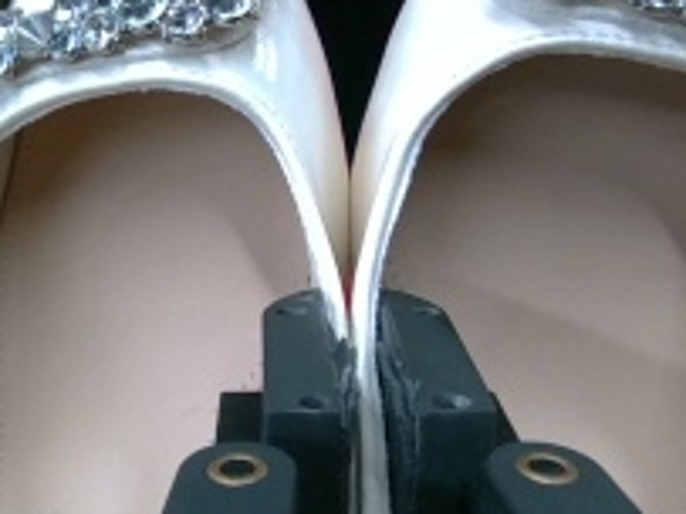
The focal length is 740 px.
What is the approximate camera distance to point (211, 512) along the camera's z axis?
0.063 meters

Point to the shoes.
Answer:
[353,248]

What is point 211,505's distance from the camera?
0.210ft

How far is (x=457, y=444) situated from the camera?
3.03 inches

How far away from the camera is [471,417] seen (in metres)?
0.077
